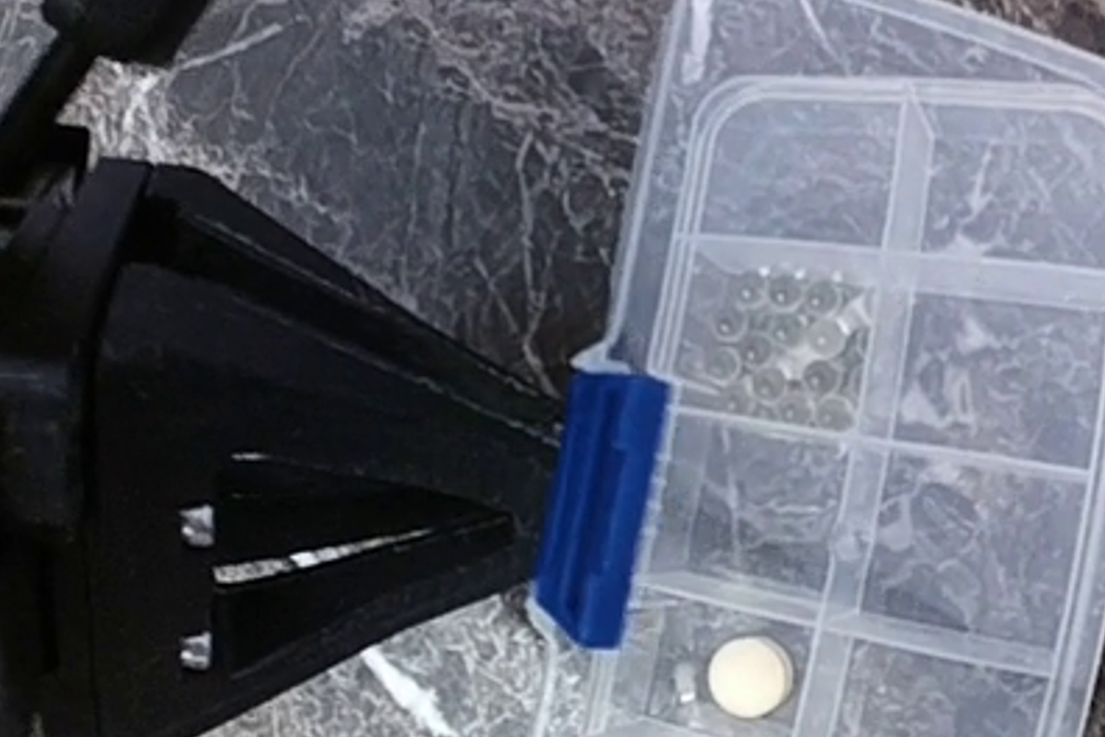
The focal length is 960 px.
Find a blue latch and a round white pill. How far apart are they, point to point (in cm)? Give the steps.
Blue latch: pixel (615, 422), depth ~ 13.0 cm
Round white pill: pixel (752, 668), depth ~ 14.0 cm
Difference across the image ~ 4.3 cm
Depth difference = 14.0 - 13.0 = 1.0 cm
Straight-line distance = sqrt(difference across the image**2 + depth difference**2) = sqrt(4.3**2 + 1.0**2) = 4.4 cm
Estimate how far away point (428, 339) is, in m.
0.14
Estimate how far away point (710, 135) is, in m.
0.16
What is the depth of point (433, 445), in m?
0.12
